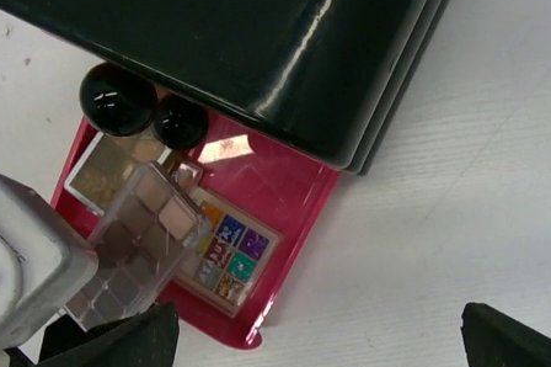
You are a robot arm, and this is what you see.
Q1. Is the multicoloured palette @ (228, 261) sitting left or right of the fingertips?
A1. Left

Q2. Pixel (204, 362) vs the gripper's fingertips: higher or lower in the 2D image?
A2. Lower

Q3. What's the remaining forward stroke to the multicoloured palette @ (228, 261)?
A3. 13.7 centimetres

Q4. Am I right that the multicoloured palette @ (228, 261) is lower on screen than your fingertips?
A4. No

